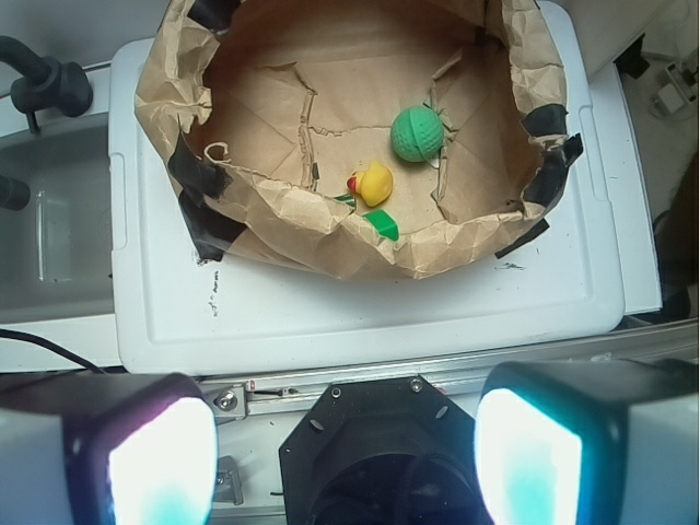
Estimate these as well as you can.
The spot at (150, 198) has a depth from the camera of 30.0 cm.
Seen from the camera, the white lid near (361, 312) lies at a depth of 28.7 cm.
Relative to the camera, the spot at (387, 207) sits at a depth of 29.1 cm.
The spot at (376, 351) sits 28.5 cm from the camera.
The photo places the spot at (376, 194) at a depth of 27.7 cm.
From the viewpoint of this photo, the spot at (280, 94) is 30.0 cm away.
